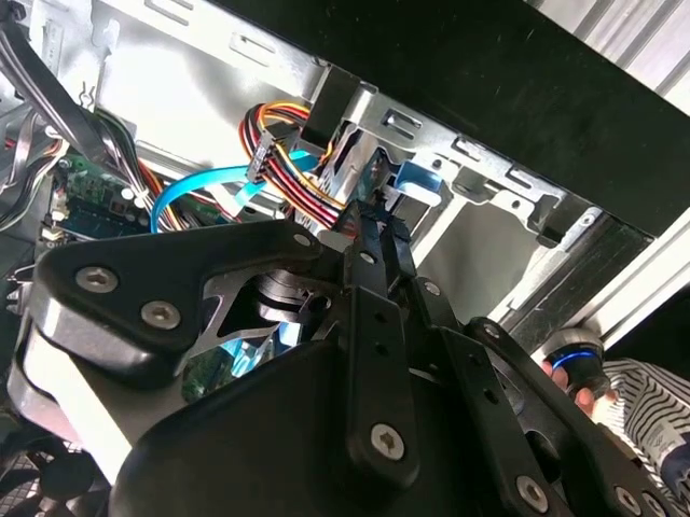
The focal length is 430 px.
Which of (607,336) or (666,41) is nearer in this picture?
(666,41)

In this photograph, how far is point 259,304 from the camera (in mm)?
106

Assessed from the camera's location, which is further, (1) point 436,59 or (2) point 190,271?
(1) point 436,59

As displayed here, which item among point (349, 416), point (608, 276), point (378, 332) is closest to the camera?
point (349, 416)

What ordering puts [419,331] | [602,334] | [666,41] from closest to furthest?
[419,331]
[666,41]
[602,334]

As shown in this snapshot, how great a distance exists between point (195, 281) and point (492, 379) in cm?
6.4

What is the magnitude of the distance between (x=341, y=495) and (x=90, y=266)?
55 millimetres

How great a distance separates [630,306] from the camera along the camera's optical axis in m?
0.420

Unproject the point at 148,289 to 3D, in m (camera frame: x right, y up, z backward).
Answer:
(-0.034, -0.006, -0.074)

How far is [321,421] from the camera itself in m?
0.071

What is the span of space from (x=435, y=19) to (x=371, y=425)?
9.7cm

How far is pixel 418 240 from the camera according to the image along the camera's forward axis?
172 millimetres

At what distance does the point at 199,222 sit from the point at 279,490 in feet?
0.734

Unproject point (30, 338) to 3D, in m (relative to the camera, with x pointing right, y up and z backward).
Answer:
(-0.053, -0.014, -0.072)

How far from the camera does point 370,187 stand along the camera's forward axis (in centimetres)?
16.2

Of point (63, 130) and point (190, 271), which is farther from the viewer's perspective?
point (63, 130)

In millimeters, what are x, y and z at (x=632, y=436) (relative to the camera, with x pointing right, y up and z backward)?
(490, -306, -716)

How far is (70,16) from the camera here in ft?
0.654

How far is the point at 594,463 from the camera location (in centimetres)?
8.3

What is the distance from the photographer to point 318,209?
0.155 m

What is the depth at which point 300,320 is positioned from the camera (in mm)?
109

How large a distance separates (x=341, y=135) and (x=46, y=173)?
21.4 cm

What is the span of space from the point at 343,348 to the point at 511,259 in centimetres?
14.6
